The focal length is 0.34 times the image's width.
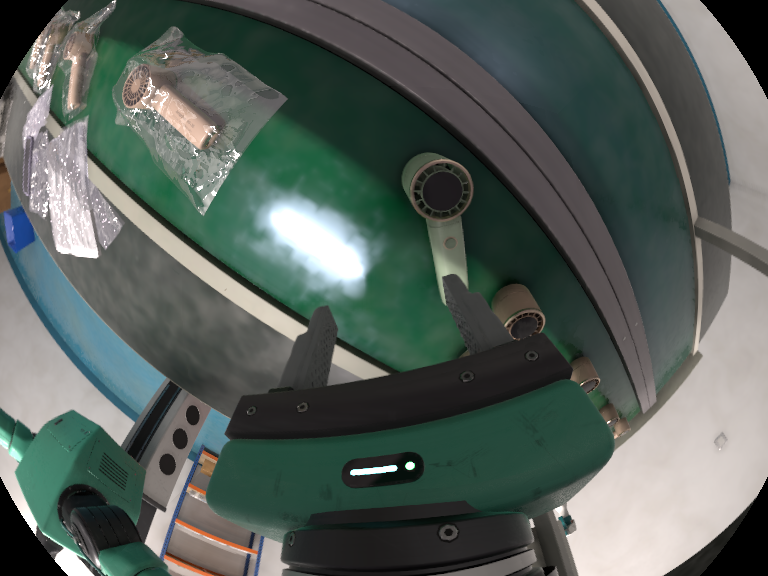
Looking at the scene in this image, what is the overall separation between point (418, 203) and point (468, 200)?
4.8 cm

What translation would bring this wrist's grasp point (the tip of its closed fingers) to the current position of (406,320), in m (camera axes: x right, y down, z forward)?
(0.025, 0.029, 0.142)

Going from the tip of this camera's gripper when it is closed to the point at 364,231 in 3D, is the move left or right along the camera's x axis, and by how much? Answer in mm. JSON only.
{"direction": "left", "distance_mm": 22}

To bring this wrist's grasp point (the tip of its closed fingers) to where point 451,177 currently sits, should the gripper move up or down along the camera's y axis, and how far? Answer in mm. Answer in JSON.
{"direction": "up", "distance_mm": 97}

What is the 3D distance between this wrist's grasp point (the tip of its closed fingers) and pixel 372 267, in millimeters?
117

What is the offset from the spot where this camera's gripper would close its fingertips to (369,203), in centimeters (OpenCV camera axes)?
(-1.7, -9.4, 8.1)

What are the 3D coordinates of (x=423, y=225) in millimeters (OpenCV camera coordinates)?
(40, -64, 257)

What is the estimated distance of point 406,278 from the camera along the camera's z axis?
0.283 meters

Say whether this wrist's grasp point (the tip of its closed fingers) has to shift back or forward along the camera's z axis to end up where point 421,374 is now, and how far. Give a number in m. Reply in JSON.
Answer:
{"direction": "back", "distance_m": 0.091}

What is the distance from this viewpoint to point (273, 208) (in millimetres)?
243

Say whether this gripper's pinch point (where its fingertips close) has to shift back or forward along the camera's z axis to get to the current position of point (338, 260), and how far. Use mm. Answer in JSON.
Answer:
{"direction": "forward", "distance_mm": 107}

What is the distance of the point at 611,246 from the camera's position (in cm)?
25.3

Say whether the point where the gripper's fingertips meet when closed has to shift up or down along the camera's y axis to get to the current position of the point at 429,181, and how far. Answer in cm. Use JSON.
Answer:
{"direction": "up", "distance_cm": 9.3}

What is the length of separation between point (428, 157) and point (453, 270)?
4.24 inches

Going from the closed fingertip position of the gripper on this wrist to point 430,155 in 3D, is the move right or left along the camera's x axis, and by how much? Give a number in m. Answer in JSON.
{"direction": "right", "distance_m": 0.037}

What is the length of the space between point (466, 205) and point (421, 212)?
39mm

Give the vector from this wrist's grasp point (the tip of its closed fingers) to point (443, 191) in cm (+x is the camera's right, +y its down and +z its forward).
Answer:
(4.5, -8.7, 2.7)

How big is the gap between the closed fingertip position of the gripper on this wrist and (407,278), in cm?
12.2

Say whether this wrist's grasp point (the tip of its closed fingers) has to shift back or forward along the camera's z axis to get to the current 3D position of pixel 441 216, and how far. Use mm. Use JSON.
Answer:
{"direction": "forward", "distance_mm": 44}

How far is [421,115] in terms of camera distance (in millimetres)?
207
